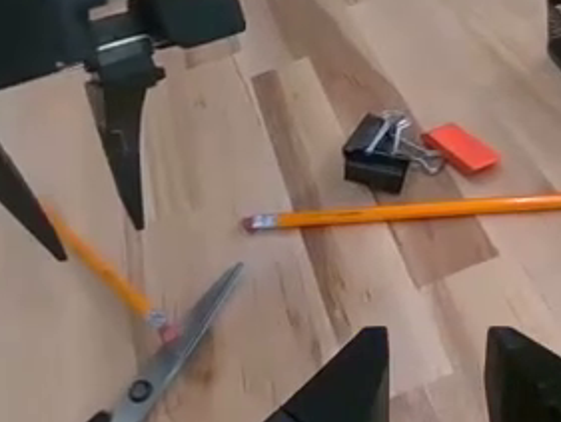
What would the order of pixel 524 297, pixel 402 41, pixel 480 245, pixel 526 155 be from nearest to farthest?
pixel 524 297 < pixel 480 245 < pixel 526 155 < pixel 402 41

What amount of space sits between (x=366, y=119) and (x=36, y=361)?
0.221 metres

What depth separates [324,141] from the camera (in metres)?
0.409

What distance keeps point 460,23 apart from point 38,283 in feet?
1.055

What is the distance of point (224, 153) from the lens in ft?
1.419

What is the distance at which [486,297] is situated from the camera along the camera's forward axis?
290 mm

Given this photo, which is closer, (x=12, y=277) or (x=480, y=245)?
(x=480, y=245)

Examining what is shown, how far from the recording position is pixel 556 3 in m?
0.374

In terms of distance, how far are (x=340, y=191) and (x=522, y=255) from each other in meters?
0.114

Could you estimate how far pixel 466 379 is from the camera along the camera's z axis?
0.266 metres

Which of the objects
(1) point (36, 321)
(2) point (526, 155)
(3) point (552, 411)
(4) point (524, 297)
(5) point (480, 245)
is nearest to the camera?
(3) point (552, 411)

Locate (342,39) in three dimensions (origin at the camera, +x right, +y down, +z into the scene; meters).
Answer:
(0.047, -0.126, 0.486)

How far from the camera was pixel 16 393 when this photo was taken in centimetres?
34.5

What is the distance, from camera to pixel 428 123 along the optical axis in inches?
15.35

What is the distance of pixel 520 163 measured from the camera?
0.342 m

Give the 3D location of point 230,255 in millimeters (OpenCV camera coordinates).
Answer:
(-26, 24, 365)

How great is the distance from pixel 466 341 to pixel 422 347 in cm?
2.0

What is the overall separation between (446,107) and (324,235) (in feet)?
0.385

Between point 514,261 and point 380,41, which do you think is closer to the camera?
point 514,261

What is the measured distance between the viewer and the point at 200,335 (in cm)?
32.7

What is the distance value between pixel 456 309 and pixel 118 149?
0.549 ft

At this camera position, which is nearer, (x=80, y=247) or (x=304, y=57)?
(x=80, y=247)

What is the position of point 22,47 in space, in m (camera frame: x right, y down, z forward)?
(-0.090, -0.058, 0.253)
